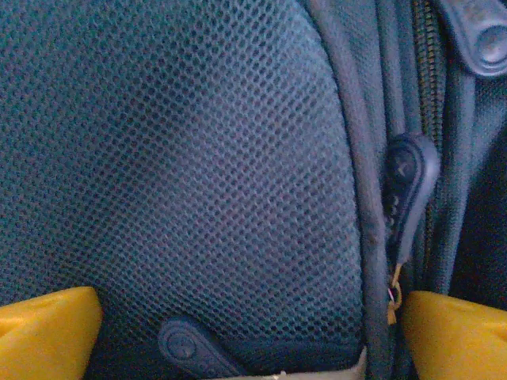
If this photo were mirrored side-to-side, on which side of centre would the zipper track at pixel (430, 47) be: right or left?
=> left
Within the frame, could more equal-width items be lined up side by side to the right of the zipper track at pixel (430, 47) than to its left?
=> no
